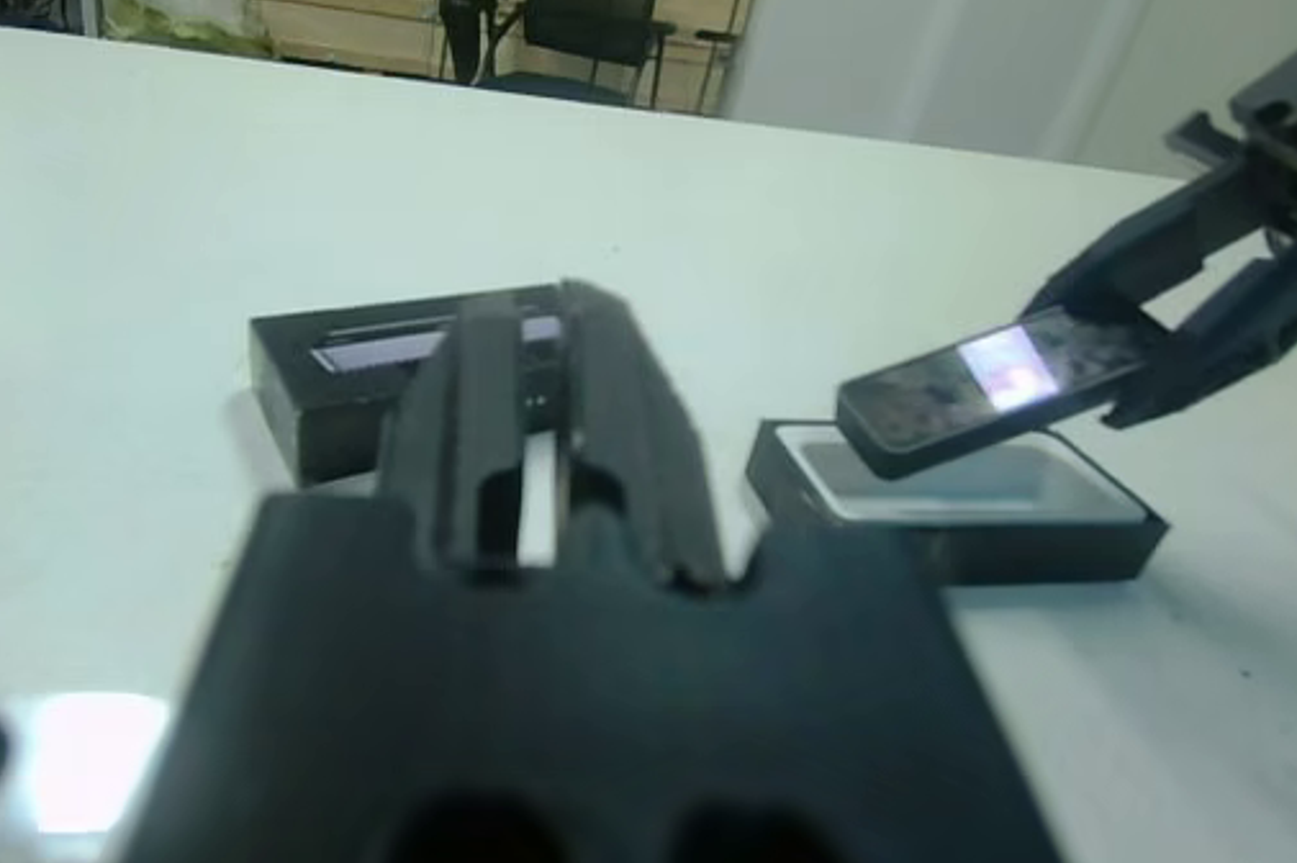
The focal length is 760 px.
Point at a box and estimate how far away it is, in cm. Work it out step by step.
Pixel: (1018, 512)
Opposite edges: (759, 497), (1157, 516)
Apparent size = sqrt((1157 - 759)**2 + (516 - 497)**2) = 398 px
Actual size ~ 11.1 cm
Depth = focal length * actual size / apparent size = 760 * 11.1 / 398 = 21.2 cm
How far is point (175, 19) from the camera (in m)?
2.12
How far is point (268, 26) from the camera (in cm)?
235.4
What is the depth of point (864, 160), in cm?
64.4
